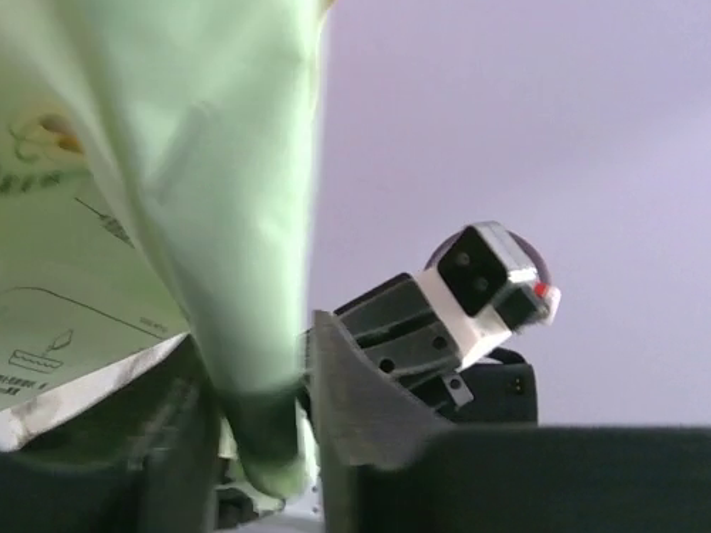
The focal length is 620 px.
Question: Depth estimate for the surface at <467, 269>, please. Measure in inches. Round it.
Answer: 14

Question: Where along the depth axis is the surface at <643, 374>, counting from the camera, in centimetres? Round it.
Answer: 84

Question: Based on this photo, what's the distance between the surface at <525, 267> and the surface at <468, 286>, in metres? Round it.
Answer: 0.03

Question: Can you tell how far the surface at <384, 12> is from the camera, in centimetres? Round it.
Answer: 82

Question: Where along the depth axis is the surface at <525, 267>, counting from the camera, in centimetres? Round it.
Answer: 35

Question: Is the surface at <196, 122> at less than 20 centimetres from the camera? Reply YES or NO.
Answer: YES

